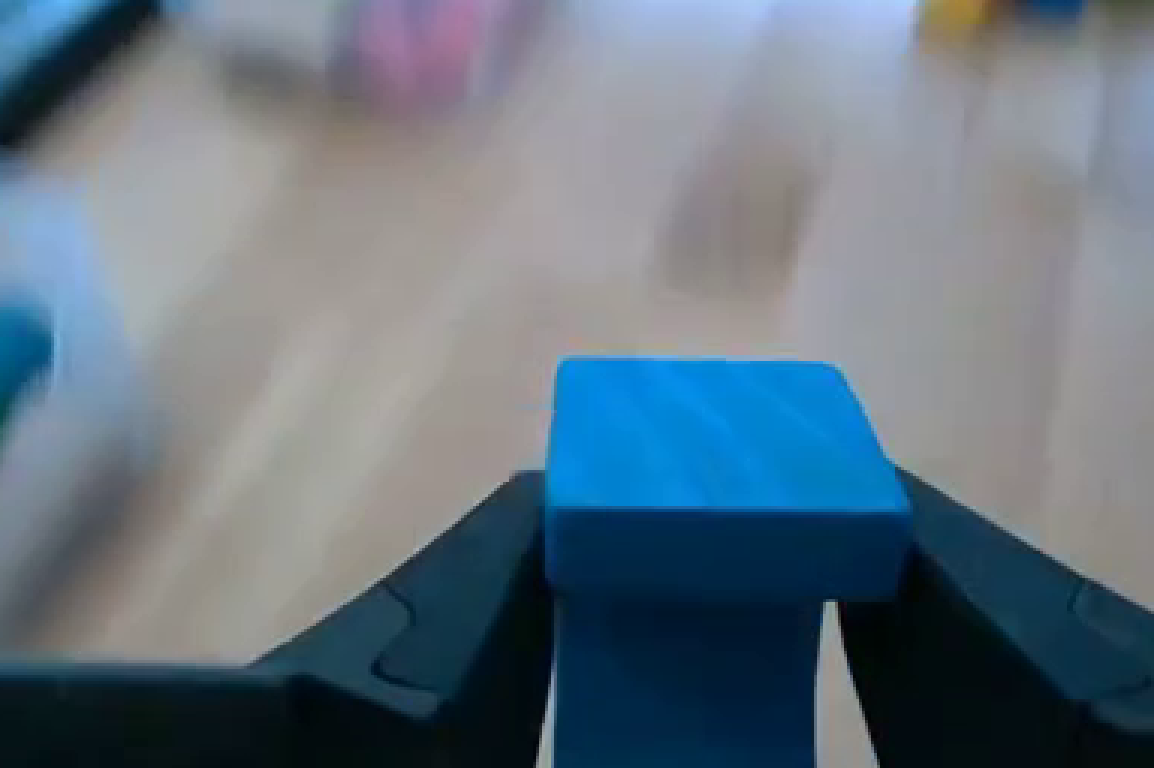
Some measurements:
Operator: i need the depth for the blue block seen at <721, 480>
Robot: 0.083 metres
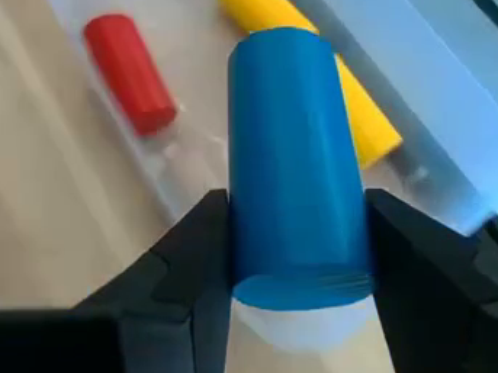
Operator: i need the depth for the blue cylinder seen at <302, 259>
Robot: 0.082 metres
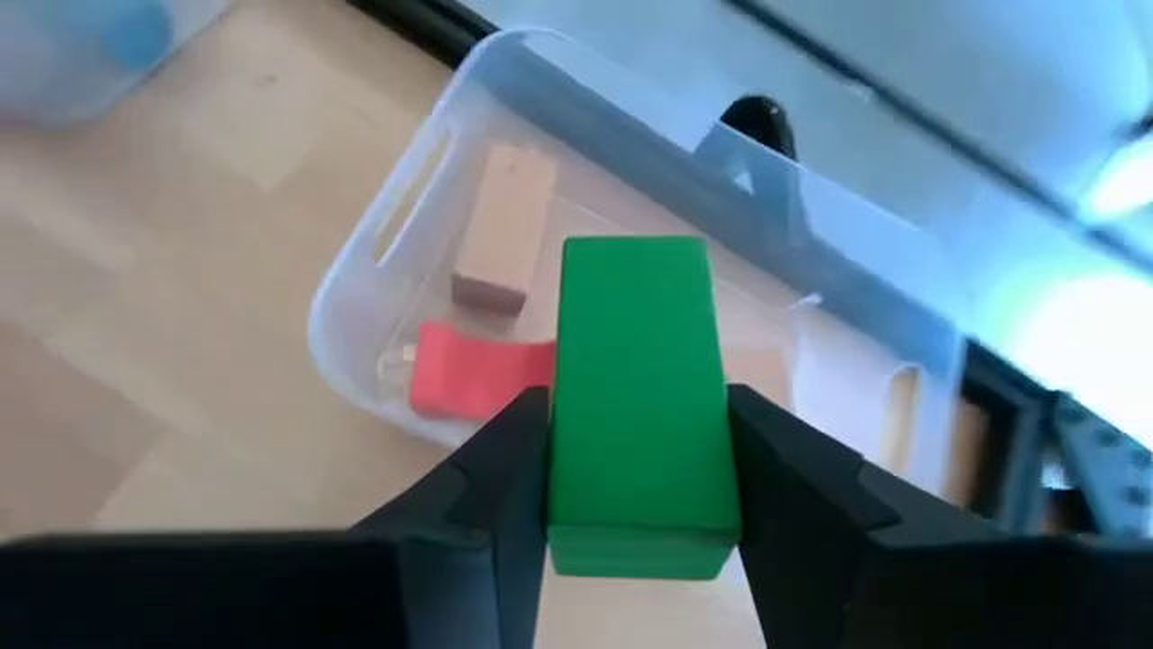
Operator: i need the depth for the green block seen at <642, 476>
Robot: 0.091 metres
